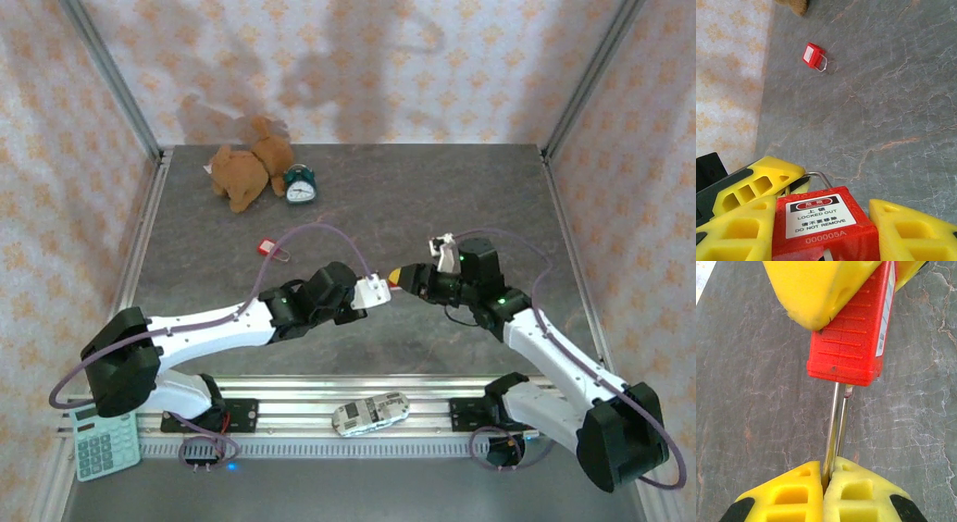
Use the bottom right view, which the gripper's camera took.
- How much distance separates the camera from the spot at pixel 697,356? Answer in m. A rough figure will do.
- About 0.45 m
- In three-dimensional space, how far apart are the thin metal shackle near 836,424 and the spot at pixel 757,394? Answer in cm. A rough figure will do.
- About 27 cm
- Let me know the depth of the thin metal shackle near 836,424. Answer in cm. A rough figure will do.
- About 7 cm
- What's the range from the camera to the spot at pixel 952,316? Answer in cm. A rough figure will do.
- About 22 cm
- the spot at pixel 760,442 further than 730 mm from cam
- Nope
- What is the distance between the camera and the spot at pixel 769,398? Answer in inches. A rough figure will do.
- About 12 in
